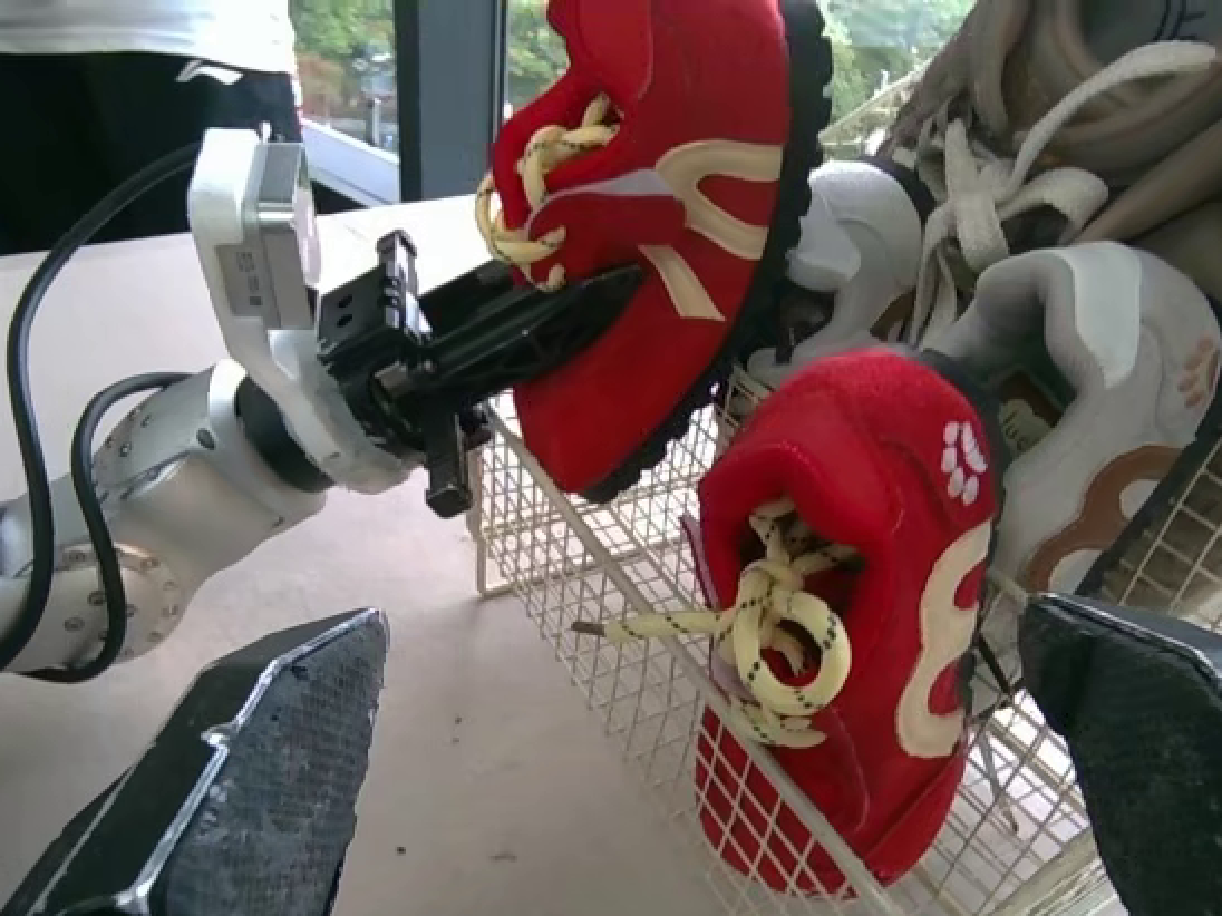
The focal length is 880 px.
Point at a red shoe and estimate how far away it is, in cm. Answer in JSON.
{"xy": [665, 157], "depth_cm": 21.1}
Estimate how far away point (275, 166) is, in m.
0.23
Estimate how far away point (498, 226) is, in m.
0.24
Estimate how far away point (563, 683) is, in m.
0.35
